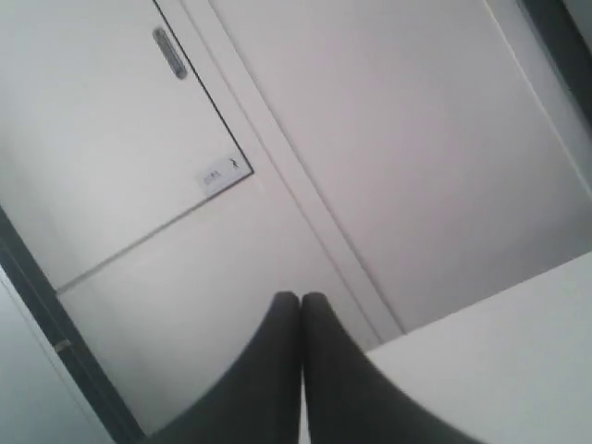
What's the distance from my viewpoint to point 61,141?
Roughly 130.5 cm.
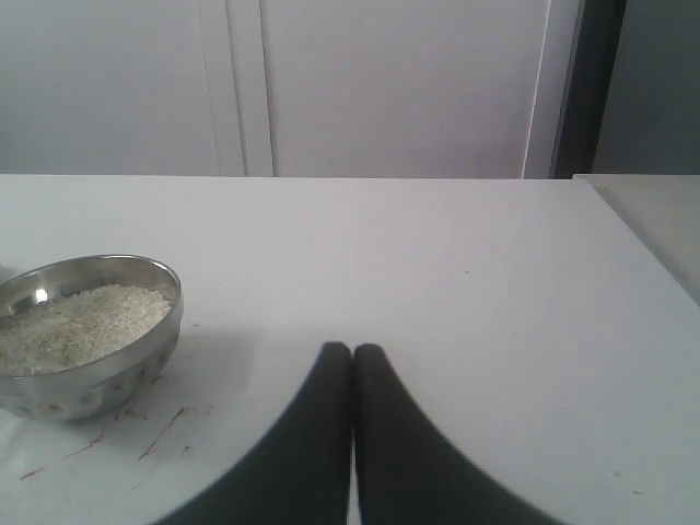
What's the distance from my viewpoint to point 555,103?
Roughly 112.2 cm.
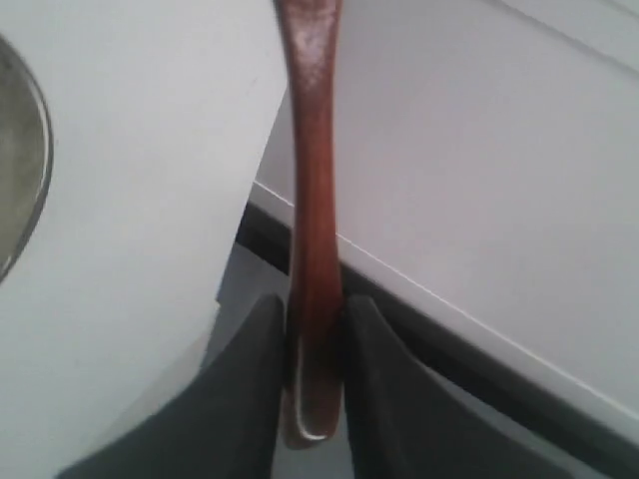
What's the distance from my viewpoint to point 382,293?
Roughly 109.9 cm.
